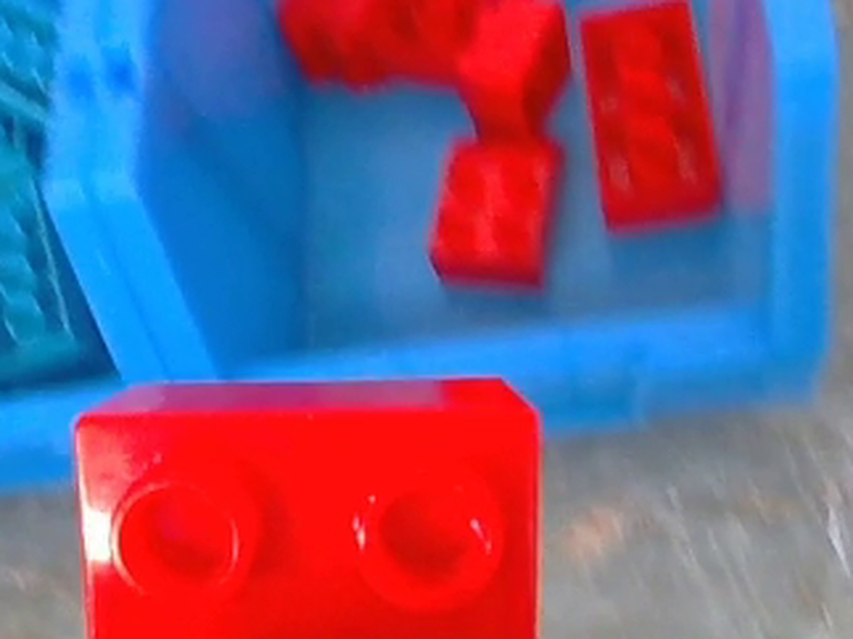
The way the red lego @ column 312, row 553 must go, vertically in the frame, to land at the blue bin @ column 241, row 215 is up.
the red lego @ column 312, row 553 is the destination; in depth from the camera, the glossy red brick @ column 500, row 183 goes closer
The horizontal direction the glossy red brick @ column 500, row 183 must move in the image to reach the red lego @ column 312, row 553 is left.
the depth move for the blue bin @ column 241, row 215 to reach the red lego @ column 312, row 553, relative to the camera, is closer
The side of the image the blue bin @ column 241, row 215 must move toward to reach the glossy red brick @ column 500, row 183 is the right.
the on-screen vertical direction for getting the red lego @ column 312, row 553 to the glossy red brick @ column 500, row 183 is up
